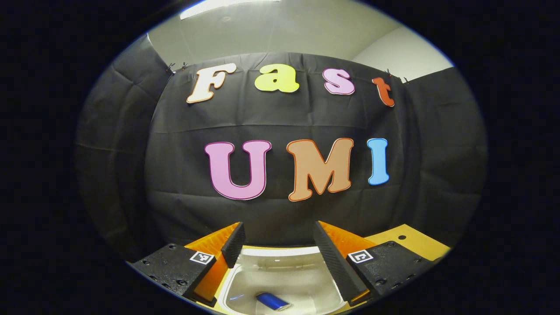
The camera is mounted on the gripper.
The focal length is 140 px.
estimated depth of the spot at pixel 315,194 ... 0.590 m
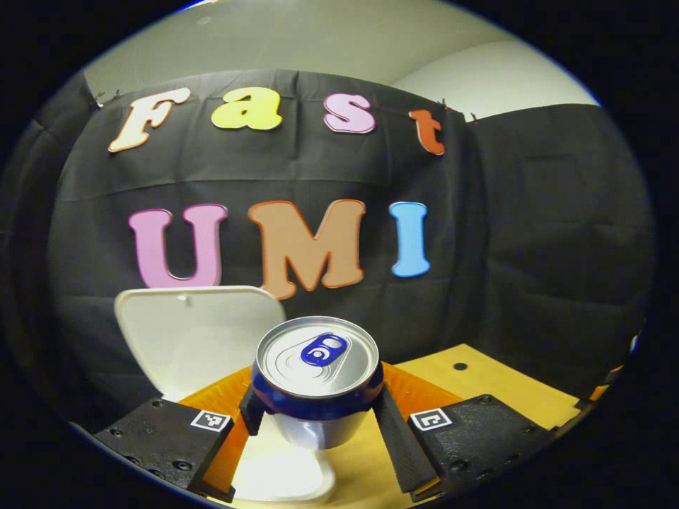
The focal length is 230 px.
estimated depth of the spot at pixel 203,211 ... 0.495 m
